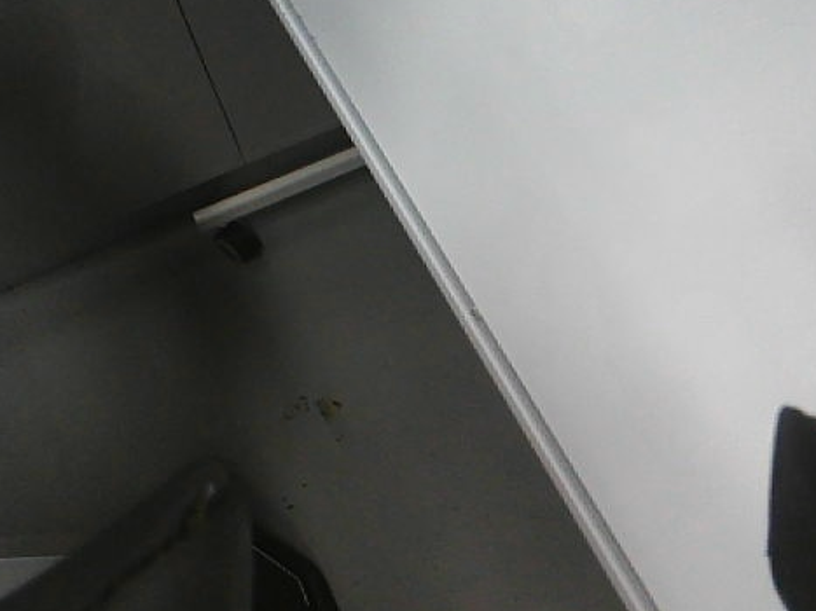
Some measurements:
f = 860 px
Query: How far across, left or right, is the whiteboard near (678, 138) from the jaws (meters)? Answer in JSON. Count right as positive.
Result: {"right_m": 0.075}
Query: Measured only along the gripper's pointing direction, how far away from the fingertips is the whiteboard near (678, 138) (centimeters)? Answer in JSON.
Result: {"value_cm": 28.1}
